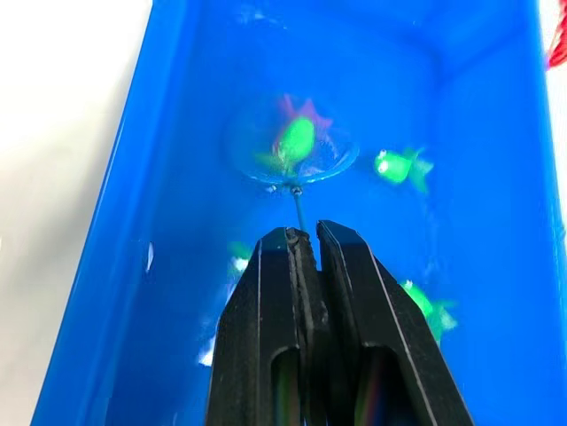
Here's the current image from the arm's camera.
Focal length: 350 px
* **closer: the point at (550, 161) or the point at (314, 271):** the point at (314, 271)
* **which farther the point at (287, 140) or the point at (300, 261):** the point at (287, 140)
* **range to the green fish located at (294, 137):** 184 mm
* **the point at (48, 253) camera distance:** 152 mm
* **estimated 3D distance, the green fish located at (294, 137) to the point at (287, 140):** 5 mm
* **depth to the point at (317, 145):** 190 mm
* **distance camera to the point at (524, 146):** 174 mm
* **the point at (317, 145) to the point at (48, 253) dist:** 139 mm
